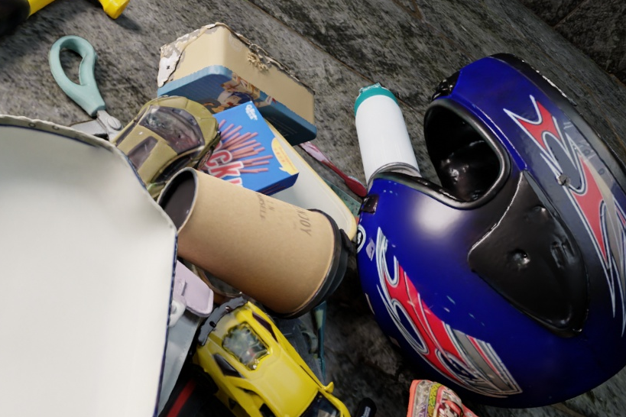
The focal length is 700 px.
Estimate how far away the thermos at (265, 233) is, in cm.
53.6
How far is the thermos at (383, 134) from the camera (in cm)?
92.5
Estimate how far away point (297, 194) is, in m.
0.615
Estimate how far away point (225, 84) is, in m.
0.681
